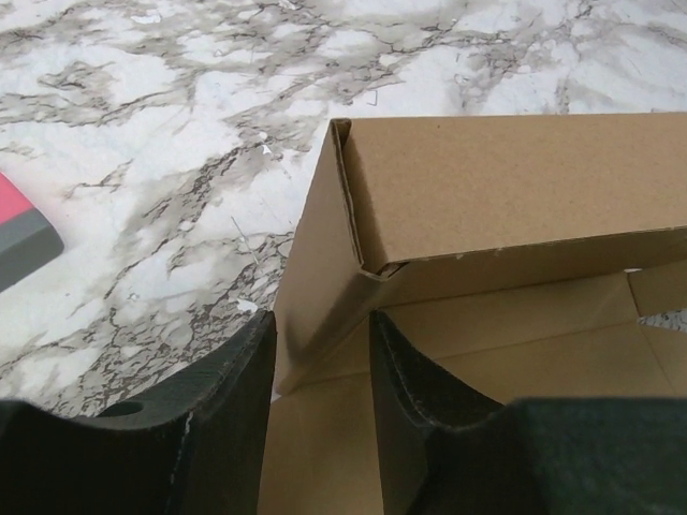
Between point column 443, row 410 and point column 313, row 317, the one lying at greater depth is point column 313, row 317.
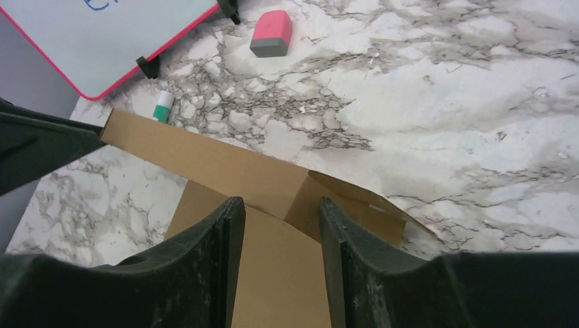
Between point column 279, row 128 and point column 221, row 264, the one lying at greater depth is point column 279, row 128.
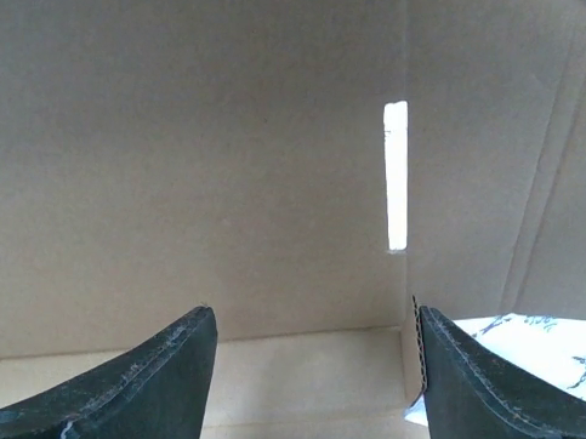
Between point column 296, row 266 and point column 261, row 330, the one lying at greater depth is point column 261, row 330.
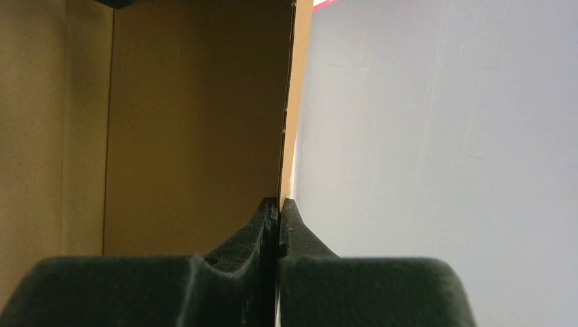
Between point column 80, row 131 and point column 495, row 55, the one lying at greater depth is point column 495, row 55.
